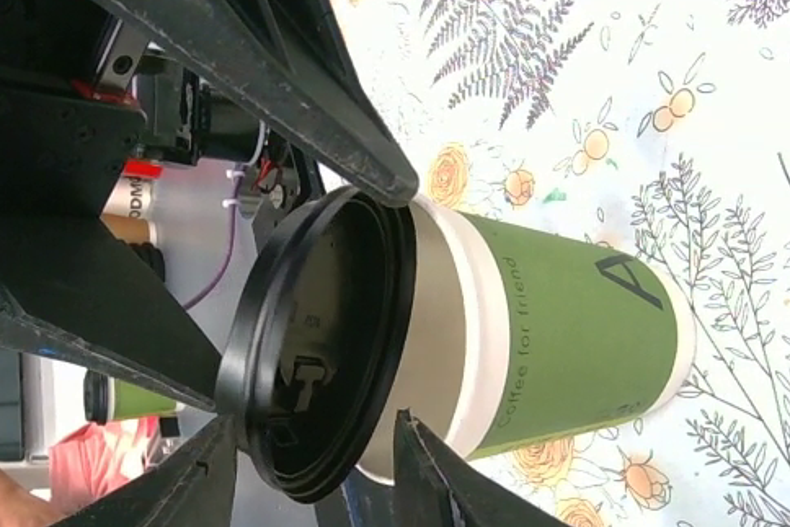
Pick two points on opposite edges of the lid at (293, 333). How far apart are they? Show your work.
Physical span ≈ 4.0 cm
Edges: (235, 314), (395, 367)
Span in the image = √((395 − 235)² + (367 − 314)²) = 169 px
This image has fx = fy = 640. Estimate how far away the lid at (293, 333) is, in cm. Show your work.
Depth = focal length × physical span ÷ span in the image = 640 × 4.0 ÷ 169 = 15.1 cm
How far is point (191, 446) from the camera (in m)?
0.124
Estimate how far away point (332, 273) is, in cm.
16.2
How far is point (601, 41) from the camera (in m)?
0.252
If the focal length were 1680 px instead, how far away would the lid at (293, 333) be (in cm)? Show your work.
Depth = focal length × physical span ÷ span in the image = 1680 × 4.0 ÷ 169 = 39.8 cm
